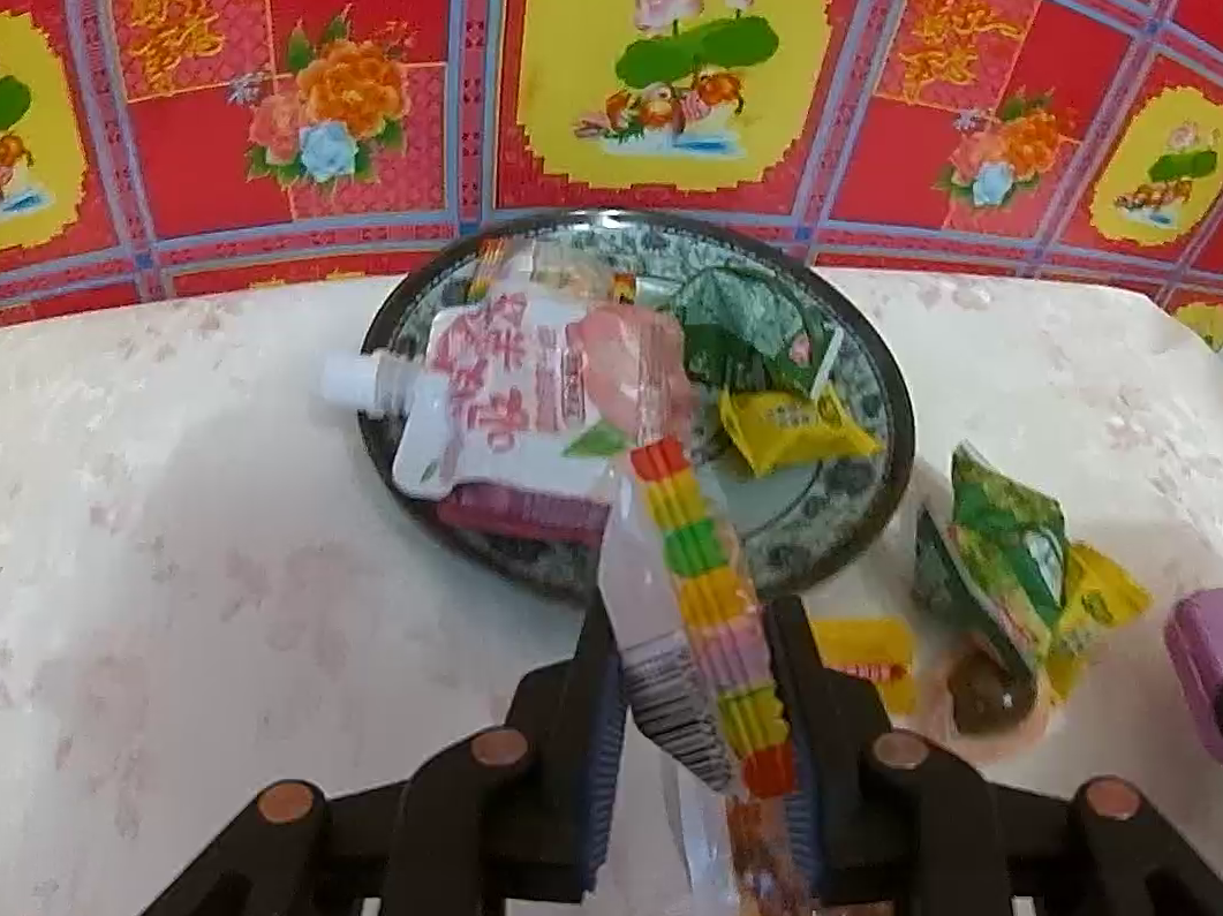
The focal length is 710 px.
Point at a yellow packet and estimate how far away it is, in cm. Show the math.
Pixel: (772, 428)
Opposite edges: (729, 435), (848, 413)
Apparent size = sqrt((848 - 729)^2 + (435 - 413)^2) = 121 px
Real size: about 3.8 cm
Depth = focal length * real size / apparent size = 710 * 3.8 / 121 = 22.3 cm
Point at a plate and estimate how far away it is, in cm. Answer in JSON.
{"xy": [805, 521], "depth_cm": 20.2}
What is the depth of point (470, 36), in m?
0.208
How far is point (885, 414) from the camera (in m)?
0.229
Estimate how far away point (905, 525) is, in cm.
21.7
